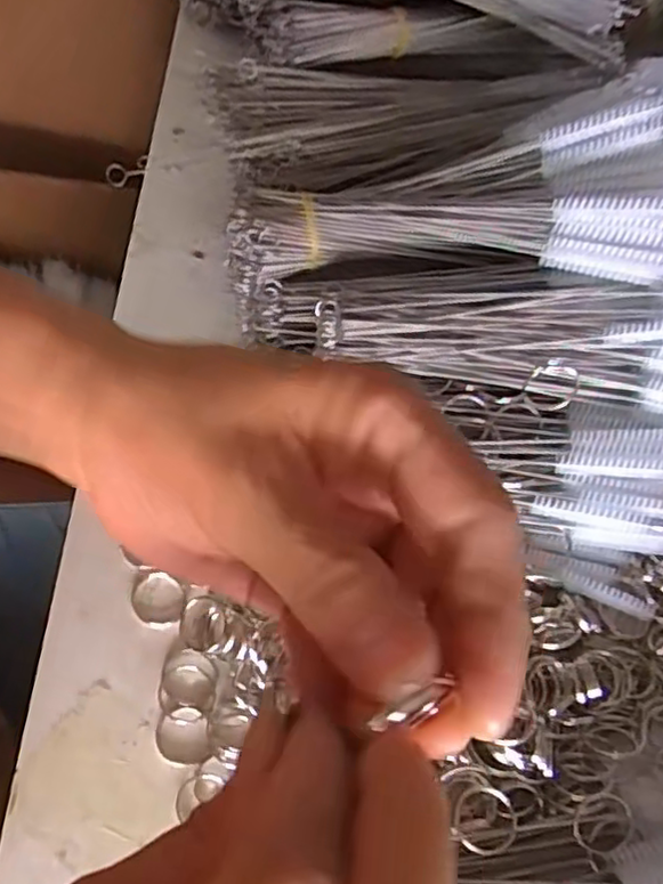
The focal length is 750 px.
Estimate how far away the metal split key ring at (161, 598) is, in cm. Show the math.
Edge pixels: (158, 571), (158, 627)
Actual size ≈ 2.5 cm
Size in pixels = 627 - 571 = 56 px
Distance from the camera = focal length * actual size / size in pixels = 750 * 2.5 / 56 = 33.5 cm
